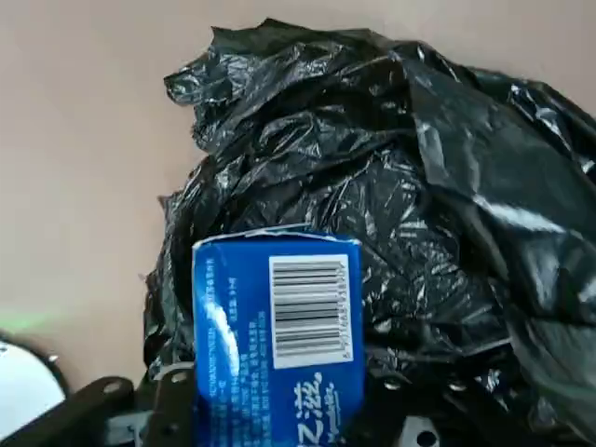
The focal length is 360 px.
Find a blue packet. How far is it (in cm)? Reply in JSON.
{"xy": [277, 304], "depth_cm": 9.5}
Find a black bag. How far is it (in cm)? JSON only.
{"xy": [456, 168], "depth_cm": 14.3}
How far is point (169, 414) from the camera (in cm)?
8.3
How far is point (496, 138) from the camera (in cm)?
14.0
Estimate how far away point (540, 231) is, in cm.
13.0
